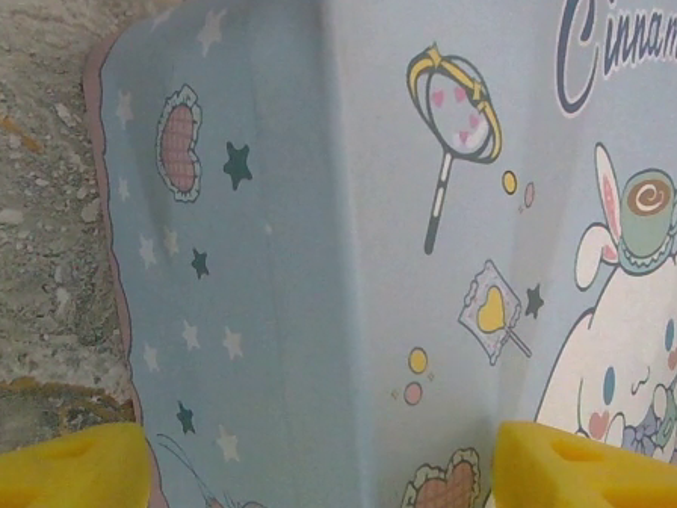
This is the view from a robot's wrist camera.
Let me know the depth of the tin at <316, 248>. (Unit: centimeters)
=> About 7.3cm.
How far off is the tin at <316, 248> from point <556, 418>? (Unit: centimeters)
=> About 6.3cm.
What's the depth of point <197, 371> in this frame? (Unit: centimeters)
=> About 10.3cm.
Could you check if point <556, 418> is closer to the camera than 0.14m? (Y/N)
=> Y.
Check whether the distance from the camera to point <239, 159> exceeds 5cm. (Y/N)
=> Y.
